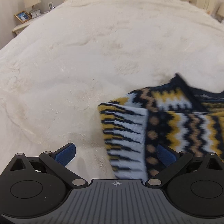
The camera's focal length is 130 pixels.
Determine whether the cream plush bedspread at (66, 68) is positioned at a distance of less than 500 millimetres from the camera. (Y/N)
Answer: Y.
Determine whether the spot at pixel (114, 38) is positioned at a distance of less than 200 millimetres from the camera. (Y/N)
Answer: N.
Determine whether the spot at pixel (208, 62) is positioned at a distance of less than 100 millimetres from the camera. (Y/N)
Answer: N.
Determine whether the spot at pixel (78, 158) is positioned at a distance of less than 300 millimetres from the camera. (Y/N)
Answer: Y.
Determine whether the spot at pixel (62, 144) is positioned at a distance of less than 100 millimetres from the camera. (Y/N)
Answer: N.
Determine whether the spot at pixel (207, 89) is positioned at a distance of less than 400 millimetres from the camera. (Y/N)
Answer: Y.
